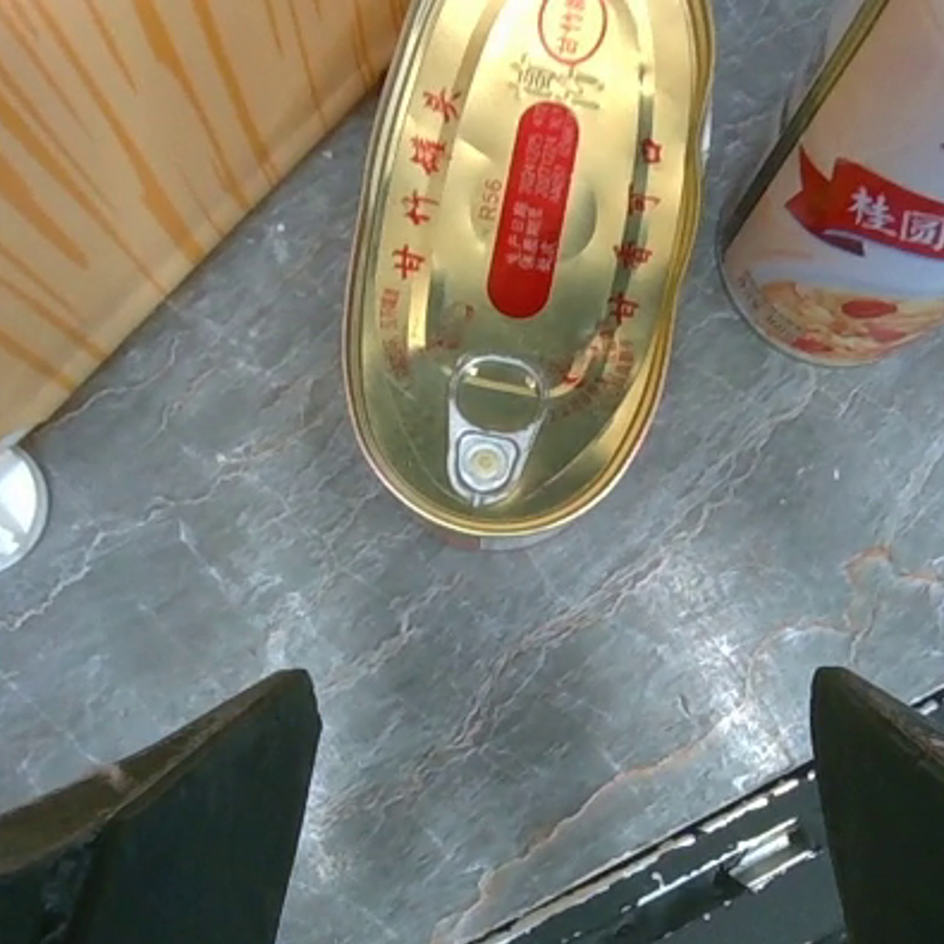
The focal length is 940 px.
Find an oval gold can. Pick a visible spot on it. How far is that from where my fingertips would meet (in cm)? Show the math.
Where the fingertips would meet: at (556, 692), depth: about 14.9 cm
Oval gold can: at (534, 168), depth: about 20.4 cm
Forward = object depth - fingertip depth = 20.4 - 14.9 = 5.5 cm
Right of the fingertips: about -0.6 cm
Down from the fingertips: about -10.8 cm
Total distance = sqrt(forward^2 + right^2 + down^2) = sqrt(5.5^2 + (-0.6)^2 + (-10.8)^2) = 12.1 cm
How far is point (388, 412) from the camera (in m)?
0.194
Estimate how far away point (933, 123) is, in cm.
14.9
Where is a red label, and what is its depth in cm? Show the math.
Position in the image: (526, 240)
Edge pixels: (513, 317), (552, 103)
Apparent size = sqrt((552 - 513)^2 + (317 - 103)^2) = 218 px
True size: about 5.0 cm
Depth = focal length * true size / apparent size = 940 * 5.0 / 218 = 21.6 cm
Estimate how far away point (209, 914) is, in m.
0.105
